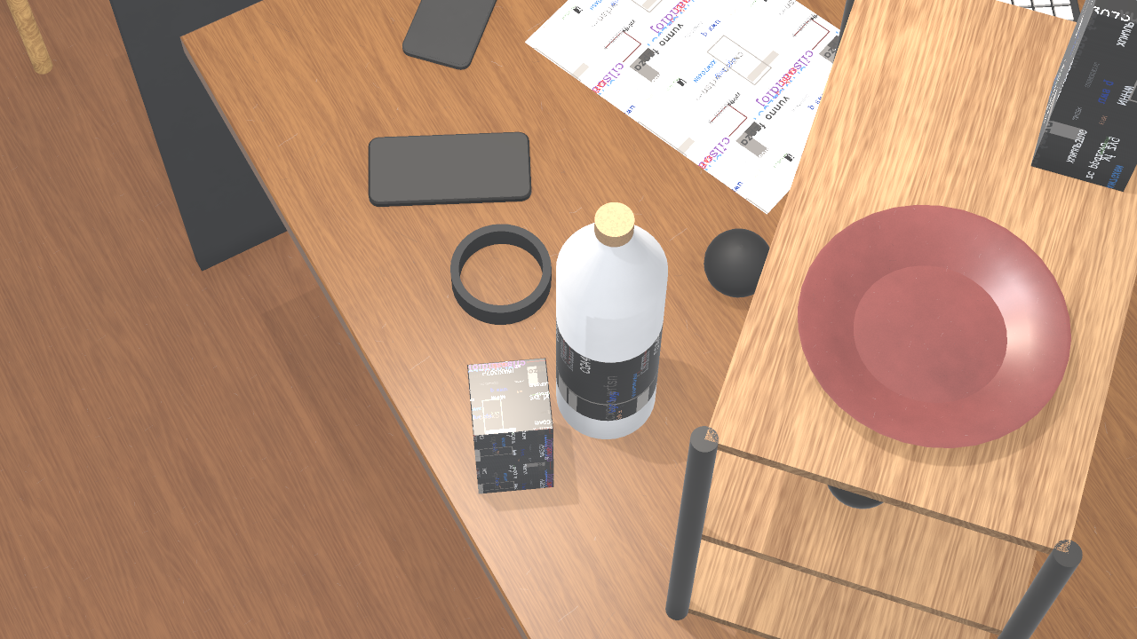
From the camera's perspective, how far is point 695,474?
141.5 centimetres

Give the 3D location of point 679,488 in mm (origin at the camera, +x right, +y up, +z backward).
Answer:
(96, -147, -1750)

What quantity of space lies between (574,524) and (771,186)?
384 millimetres

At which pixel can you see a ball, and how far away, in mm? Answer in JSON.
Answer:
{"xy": [735, 262], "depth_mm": 1785}

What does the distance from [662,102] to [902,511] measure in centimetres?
54.9

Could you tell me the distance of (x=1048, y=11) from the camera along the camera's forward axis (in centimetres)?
196.0

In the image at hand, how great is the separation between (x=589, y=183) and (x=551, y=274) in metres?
0.11

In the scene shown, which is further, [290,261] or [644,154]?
[290,261]

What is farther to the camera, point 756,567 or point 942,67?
point 756,567

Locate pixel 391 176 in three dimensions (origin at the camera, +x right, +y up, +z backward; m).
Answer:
(-0.165, 0.134, -1.882)

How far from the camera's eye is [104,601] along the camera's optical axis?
2635 mm

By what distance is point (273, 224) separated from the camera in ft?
9.36

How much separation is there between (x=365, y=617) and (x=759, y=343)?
1327 mm

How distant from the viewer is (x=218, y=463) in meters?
2.72

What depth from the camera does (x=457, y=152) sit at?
1895mm

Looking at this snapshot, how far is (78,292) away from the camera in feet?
9.32

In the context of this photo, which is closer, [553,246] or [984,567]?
[984,567]

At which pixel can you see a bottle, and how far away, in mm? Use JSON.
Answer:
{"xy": [608, 324], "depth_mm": 1572}

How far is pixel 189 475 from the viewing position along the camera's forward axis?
271.6 cm
